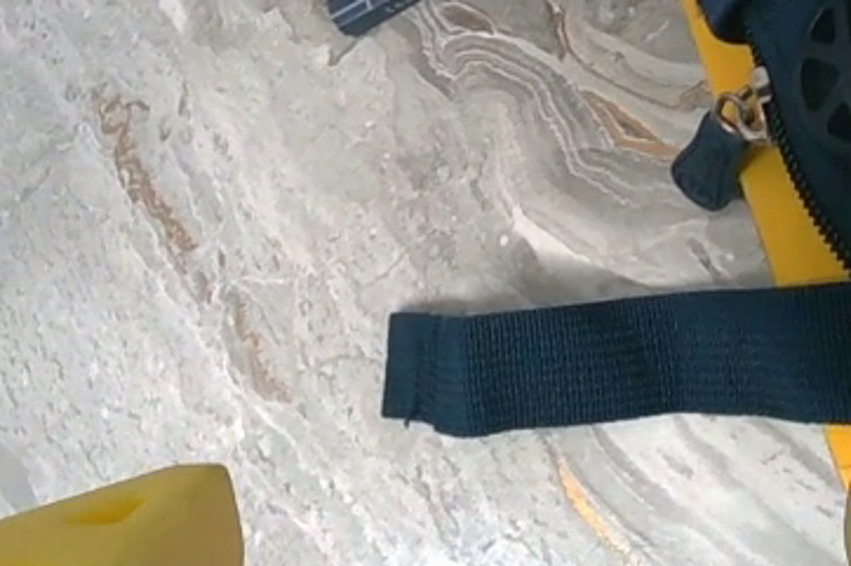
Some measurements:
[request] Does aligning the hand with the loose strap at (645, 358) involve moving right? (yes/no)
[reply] yes
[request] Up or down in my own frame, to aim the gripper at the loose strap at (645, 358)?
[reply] down
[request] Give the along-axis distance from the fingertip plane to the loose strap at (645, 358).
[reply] 85 mm
